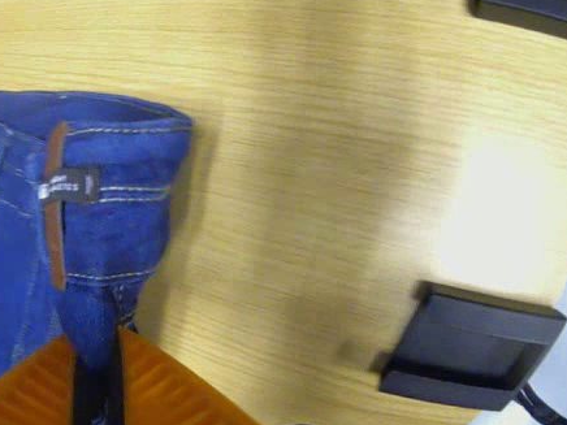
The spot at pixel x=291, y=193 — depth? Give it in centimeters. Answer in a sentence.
The depth is 19.7 cm.
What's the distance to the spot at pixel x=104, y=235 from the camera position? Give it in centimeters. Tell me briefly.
Roughly 15.0 cm from the viewpoint.
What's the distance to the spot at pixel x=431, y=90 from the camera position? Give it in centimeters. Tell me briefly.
17.9 cm from the camera.
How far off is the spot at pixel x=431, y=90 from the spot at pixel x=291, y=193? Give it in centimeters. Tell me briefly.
roughly 8.6 cm
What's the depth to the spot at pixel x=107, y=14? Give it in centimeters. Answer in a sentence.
It's 21.4 cm away.
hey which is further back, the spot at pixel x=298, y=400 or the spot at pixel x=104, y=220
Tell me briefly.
Farther: the spot at pixel x=298, y=400
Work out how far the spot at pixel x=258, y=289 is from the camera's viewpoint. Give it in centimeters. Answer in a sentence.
I'd say 20.2 cm.
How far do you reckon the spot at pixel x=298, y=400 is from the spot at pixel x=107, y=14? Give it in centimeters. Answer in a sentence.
It comes to 27.6 cm.
